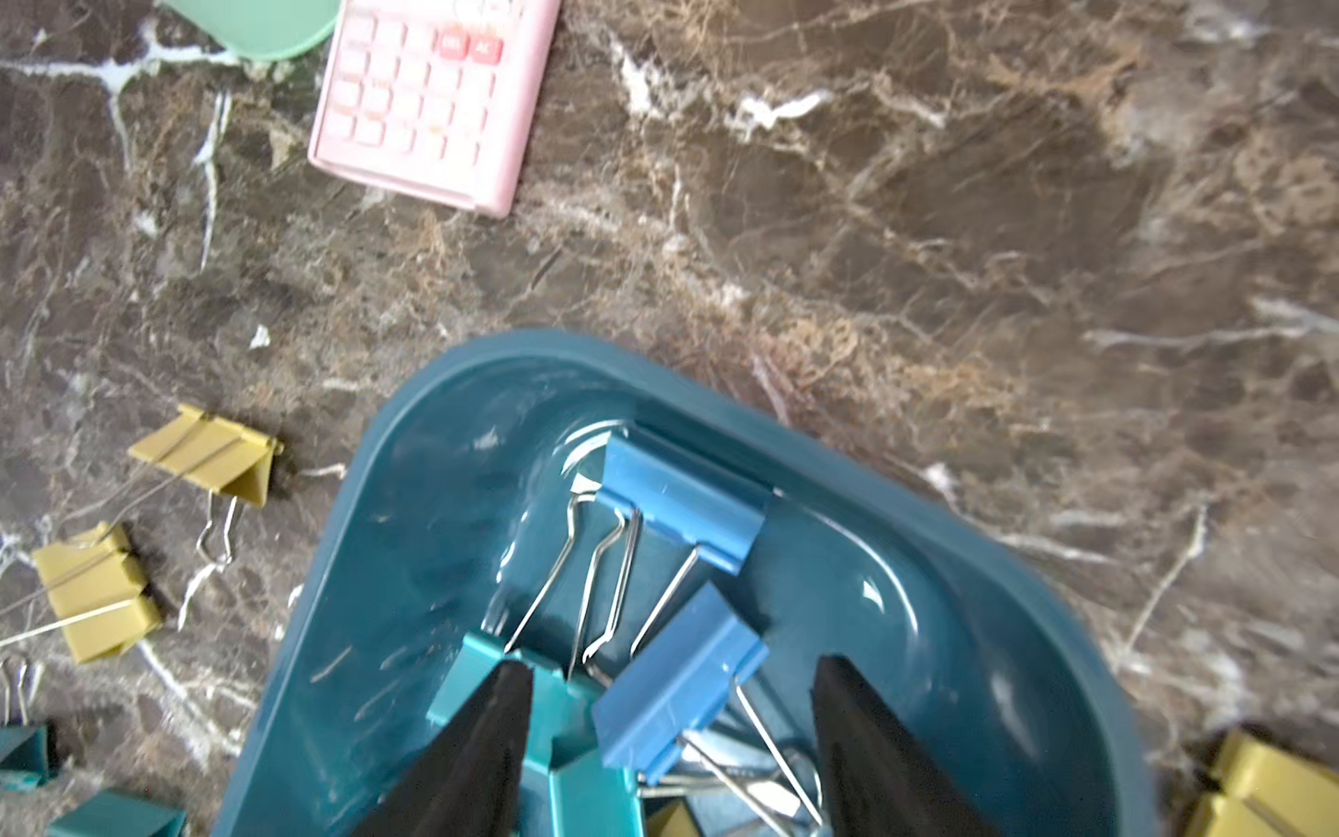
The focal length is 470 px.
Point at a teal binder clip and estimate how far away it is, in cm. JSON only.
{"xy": [123, 809], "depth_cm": 21.1}
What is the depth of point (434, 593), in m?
0.154
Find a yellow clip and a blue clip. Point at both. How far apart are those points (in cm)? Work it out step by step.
Yellow clip: pixel (206, 448), depth ≈ 18.9 cm
Blue clip: pixel (667, 695), depth ≈ 13.7 cm
Gap across the image ≈ 19.6 cm
Depth gap = 18.9 - 13.7 = 5.2 cm
Total distance = sqrt(gap across the image^2 + depth gap^2) = sqrt(19.6^2 + 5.2^2) = 20.3 cm
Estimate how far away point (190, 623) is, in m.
0.209
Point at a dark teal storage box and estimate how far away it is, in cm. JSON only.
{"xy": [872, 579], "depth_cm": 14.2}
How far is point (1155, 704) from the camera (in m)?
0.129
